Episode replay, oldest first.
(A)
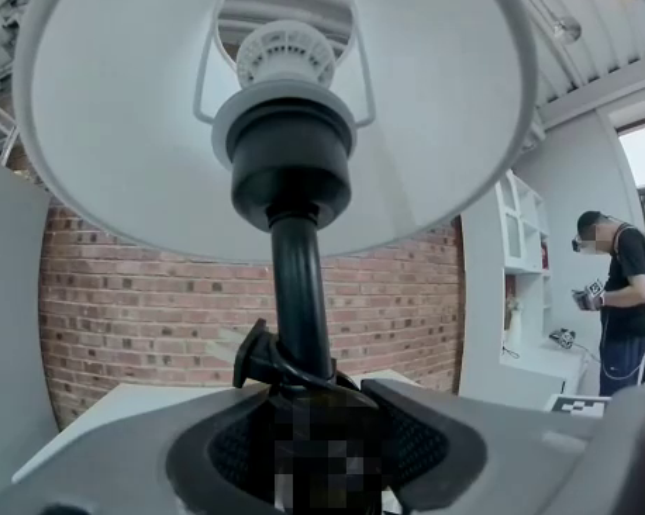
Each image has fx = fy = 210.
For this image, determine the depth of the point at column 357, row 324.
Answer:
93.3 cm.
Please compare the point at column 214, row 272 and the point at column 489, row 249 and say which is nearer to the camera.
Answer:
The point at column 214, row 272.
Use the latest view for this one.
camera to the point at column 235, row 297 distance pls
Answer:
78.4 cm.
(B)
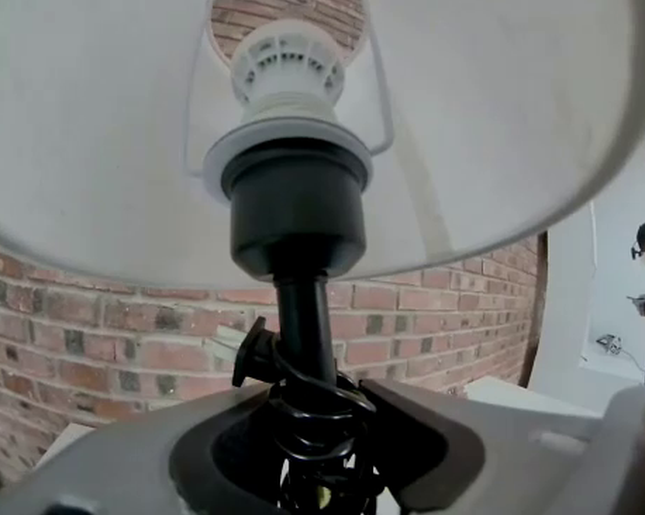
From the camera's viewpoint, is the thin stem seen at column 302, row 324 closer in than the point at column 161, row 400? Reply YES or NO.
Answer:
YES.
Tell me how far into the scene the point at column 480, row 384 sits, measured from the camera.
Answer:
56.9 cm.
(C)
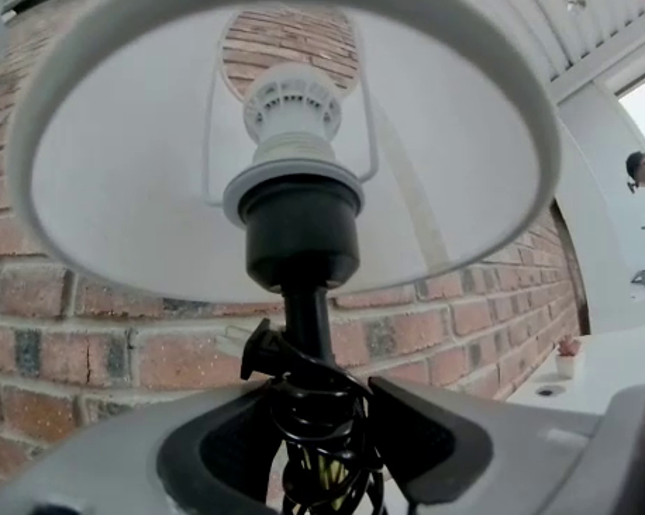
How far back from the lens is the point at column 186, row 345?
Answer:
14.8 cm.
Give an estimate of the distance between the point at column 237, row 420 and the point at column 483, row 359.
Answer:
36.7 cm.
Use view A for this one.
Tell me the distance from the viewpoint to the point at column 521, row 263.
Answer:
98.9 cm.
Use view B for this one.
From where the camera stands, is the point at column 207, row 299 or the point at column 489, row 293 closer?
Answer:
The point at column 207, row 299.
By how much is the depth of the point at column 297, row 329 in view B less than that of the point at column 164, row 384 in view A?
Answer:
54.8 cm.
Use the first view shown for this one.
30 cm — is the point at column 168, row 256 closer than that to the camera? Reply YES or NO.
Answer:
NO.
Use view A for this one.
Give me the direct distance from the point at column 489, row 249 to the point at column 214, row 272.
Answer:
136.2 cm.
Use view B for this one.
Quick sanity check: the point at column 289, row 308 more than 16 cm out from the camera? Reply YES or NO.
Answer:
NO.
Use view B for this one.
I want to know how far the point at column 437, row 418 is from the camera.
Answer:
5.7 cm.
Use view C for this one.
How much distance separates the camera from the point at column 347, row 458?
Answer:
7.1 cm.
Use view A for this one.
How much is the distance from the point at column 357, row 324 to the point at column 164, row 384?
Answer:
86.1 cm.
